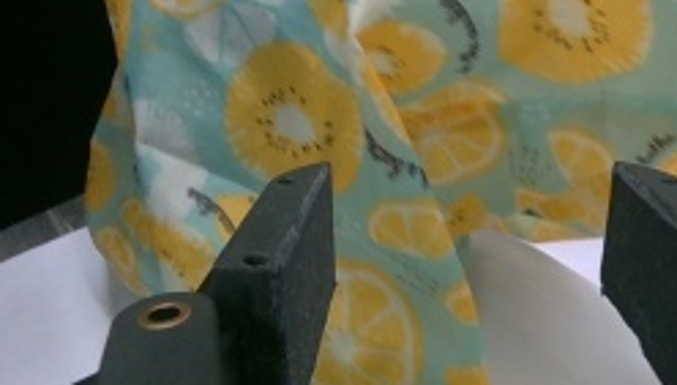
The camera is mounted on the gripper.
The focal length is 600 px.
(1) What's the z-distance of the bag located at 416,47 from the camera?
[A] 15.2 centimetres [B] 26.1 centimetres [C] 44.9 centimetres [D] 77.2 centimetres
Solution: A
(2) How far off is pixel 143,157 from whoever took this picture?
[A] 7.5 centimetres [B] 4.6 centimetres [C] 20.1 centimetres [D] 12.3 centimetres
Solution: C
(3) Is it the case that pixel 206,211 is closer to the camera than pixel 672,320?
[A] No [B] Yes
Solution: A
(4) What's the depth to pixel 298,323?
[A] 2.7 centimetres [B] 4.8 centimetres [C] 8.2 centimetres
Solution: C
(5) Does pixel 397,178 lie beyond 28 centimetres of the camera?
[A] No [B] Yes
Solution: A
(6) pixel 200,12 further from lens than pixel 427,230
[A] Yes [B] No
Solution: A
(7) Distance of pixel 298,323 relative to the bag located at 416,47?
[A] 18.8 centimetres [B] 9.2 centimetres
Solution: B
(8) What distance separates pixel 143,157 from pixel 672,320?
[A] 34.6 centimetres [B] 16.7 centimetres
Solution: B
